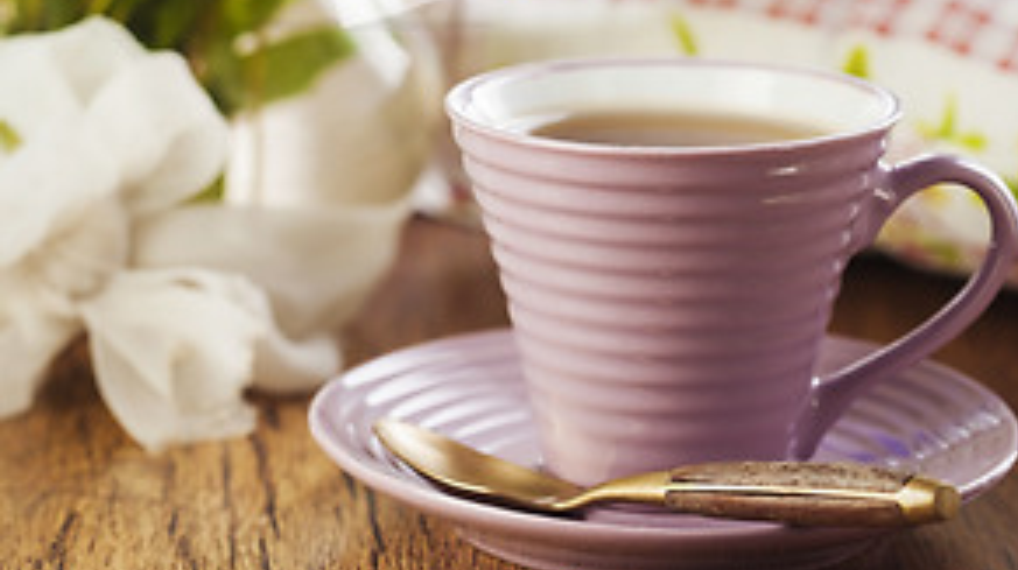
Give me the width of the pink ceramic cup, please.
Something like 8.1 cm.
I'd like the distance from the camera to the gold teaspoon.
That's 64.1 cm.
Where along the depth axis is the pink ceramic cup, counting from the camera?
Maybe 65.1 cm.
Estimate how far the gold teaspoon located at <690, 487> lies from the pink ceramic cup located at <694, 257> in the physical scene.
approx 4.5 cm
